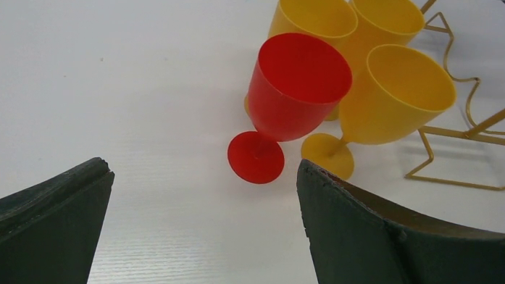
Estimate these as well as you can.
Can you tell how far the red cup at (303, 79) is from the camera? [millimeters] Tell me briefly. The red cup at (303, 79) lies at roughly 310 mm from the camera.
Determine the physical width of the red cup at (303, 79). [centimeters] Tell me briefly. The width of the red cup at (303, 79) is 7.0 cm.
